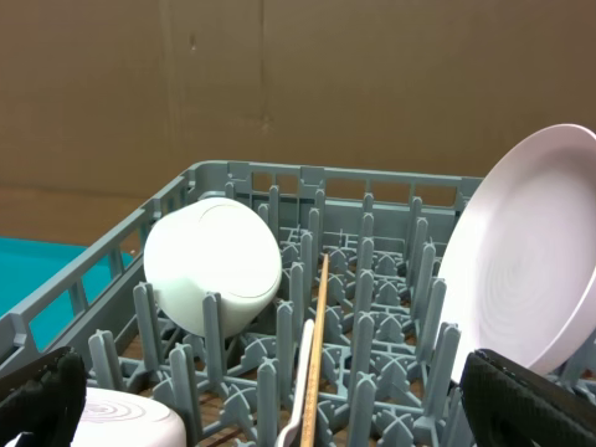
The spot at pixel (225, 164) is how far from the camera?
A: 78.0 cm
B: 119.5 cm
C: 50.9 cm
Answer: C
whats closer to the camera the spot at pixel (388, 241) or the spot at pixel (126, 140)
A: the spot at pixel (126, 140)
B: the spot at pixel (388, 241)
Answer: B
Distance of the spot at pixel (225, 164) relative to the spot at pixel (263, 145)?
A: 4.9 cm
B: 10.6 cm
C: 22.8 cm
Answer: B
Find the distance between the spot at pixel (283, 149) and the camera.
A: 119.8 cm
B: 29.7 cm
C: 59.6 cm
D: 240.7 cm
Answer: C
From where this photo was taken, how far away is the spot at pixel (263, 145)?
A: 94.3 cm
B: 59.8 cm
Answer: B
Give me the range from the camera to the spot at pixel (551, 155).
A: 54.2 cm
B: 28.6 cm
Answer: B
